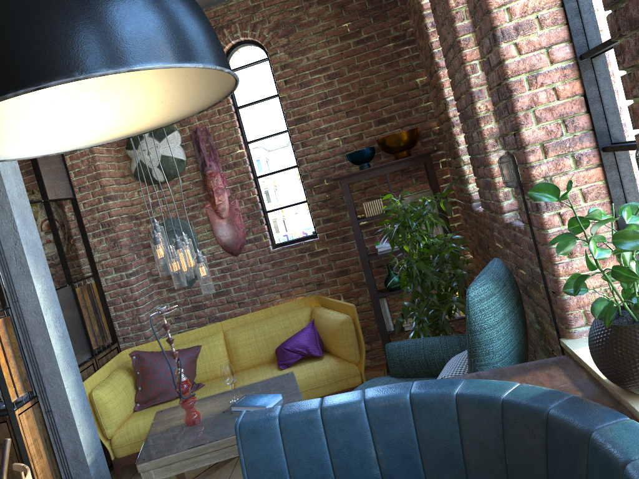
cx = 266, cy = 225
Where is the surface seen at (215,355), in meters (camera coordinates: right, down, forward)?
(-0.41, 1.04, 4.39)

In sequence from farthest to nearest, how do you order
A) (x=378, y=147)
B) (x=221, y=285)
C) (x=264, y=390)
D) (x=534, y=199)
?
(x=221, y=285), (x=378, y=147), (x=264, y=390), (x=534, y=199)

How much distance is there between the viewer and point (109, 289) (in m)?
4.62

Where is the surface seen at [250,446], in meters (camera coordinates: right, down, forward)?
(-0.06, 0.86, 2.14)

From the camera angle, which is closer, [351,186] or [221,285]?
[351,186]

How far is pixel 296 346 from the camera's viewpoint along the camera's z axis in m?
4.15

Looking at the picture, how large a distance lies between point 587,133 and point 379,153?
245 centimetres

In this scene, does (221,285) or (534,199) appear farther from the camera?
(221,285)

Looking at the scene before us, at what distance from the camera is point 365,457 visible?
203 cm

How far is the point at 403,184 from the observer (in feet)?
14.5

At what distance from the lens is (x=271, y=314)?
462 centimetres

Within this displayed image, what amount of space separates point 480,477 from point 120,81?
1.68m

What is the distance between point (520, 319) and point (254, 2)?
3311mm

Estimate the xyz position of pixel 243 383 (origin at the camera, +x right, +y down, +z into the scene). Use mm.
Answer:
(-175, 1162, 4027)

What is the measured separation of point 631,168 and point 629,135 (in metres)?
0.12

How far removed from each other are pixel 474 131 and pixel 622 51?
1.87 m

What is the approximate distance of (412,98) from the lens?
4339mm

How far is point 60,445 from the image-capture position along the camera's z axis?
3.53 meters

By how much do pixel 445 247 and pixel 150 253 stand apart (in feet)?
8.43

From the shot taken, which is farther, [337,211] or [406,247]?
[337,211]

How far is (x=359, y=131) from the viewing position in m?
4.45

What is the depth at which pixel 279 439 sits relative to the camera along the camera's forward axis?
83.5 inches

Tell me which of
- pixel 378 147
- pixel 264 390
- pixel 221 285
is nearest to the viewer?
pixel 264 390
